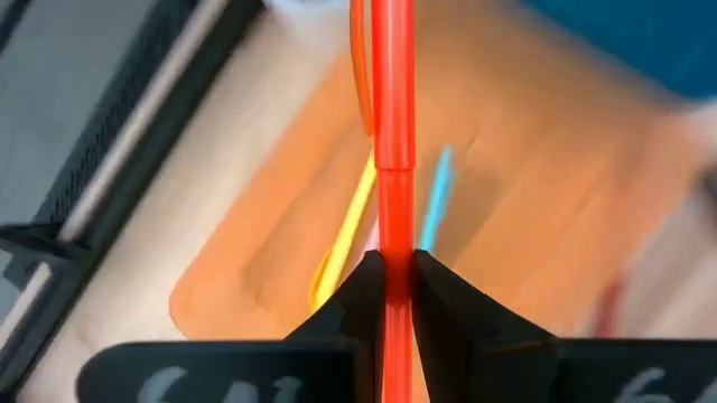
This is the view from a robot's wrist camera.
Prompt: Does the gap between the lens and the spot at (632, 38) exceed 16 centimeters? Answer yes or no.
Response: Yes

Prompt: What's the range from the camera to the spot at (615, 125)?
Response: 23.9 centimeters

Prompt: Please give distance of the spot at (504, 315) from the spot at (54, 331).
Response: 36.1 centimeters

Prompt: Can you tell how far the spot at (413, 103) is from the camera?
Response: 9.5 centimeters

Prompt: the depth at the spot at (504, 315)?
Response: 6.6 centimeters

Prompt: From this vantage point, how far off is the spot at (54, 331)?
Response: 28.8 centimeters

